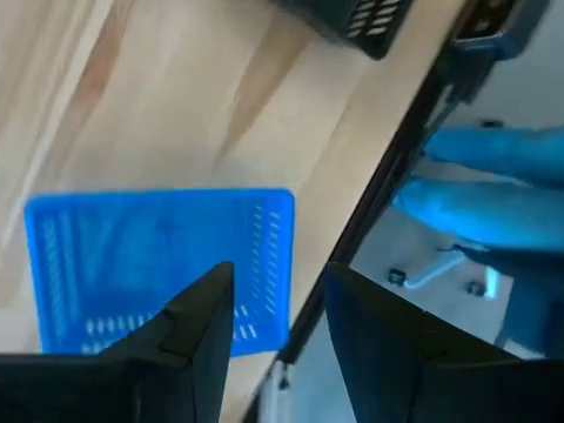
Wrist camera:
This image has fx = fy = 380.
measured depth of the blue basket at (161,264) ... 10.9 in
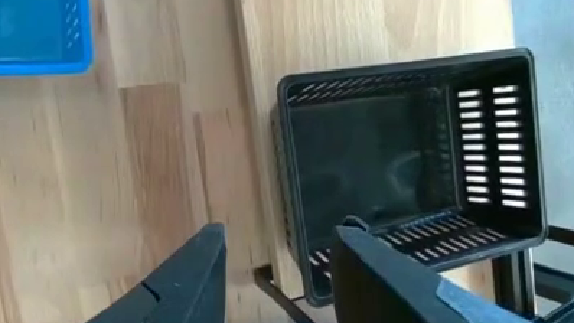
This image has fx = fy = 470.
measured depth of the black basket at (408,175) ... 13.6 in
